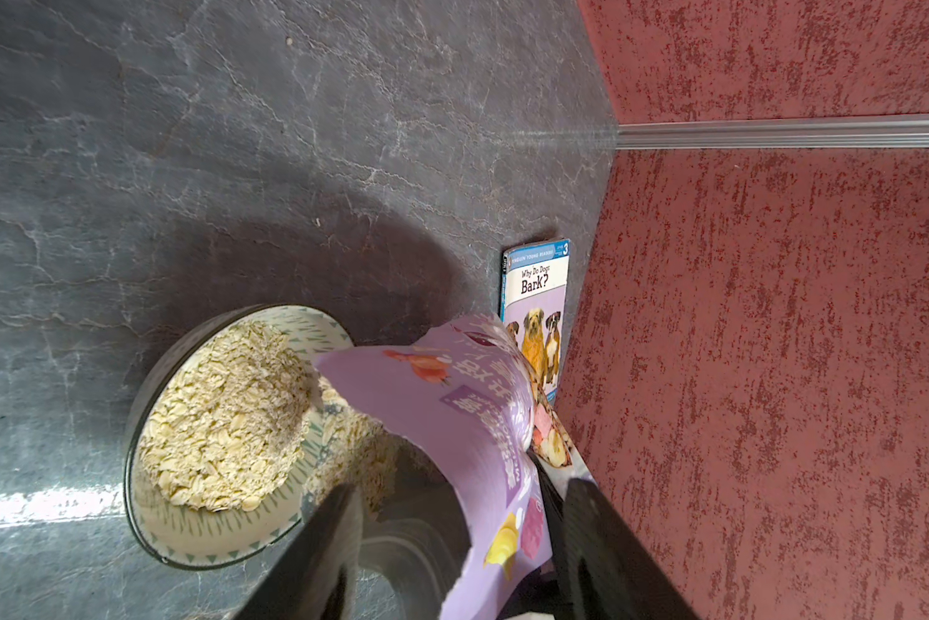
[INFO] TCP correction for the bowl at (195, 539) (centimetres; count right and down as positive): -12.0, 10.1
